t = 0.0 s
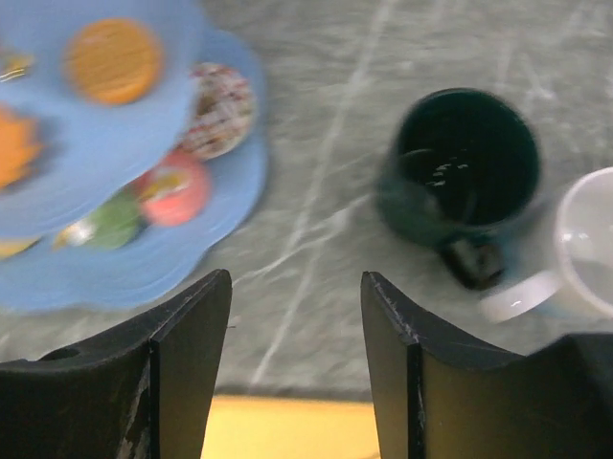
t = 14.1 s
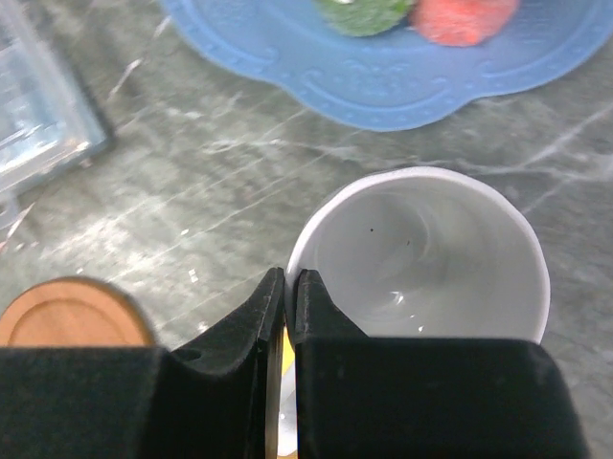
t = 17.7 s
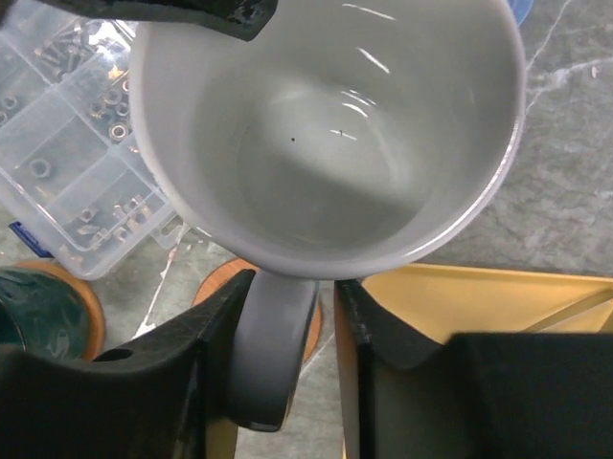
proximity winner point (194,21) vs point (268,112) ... Point (194,21)
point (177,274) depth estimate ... 29.0 cm
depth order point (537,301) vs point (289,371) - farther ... Point (537,301)
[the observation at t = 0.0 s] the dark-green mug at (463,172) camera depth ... 30.5 cm
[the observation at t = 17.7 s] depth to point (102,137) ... 25.3 cm
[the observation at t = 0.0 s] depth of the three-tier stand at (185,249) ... 30.0 cm
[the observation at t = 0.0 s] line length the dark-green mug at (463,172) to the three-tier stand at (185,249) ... 21.0 cm
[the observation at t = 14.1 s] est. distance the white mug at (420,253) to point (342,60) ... 10.5 cm
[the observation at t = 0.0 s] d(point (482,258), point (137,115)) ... 21.1 cm
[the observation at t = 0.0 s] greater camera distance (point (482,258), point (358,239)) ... Point (358,239)
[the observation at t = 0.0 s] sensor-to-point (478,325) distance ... 30.5 cm
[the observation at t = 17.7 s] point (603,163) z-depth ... 33.6 cm
